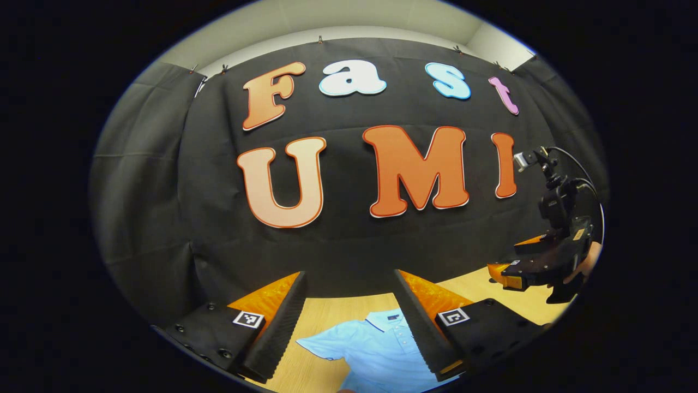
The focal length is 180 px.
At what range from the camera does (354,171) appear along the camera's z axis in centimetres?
52.5

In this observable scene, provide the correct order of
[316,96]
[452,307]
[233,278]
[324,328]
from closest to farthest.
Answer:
[452,307] → [324,328] → [316,96] → [233,278]

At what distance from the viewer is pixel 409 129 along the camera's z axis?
0.486 m

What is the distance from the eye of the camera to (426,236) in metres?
0.559

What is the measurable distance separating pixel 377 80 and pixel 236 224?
0.787 m

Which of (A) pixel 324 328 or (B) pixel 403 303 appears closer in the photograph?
(B) pixel 403 303

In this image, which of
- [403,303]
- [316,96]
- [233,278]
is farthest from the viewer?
[233,278]

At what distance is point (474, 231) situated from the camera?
54.3 cm

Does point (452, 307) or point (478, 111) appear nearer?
point (452, 307)

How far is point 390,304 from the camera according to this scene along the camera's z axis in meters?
0.532

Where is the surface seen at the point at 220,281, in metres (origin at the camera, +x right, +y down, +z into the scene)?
(-0.550, 0.396, 0.523)

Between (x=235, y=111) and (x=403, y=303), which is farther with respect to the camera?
(x=235, y=111)

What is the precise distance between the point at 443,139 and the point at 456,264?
0.554 metres

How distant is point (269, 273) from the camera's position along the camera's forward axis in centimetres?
60.4

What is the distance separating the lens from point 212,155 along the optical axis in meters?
0.514

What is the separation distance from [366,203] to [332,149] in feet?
0.711

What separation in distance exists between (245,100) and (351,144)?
0.491 metres

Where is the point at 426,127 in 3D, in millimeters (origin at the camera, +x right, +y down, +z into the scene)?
(253, -270, 481)

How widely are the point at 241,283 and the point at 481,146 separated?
115.0 cm

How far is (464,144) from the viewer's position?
1.576 ft

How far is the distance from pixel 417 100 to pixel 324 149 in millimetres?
373

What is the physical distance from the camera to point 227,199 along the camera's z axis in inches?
21.73

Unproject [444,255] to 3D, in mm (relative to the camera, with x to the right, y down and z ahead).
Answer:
(370, 236, 567)
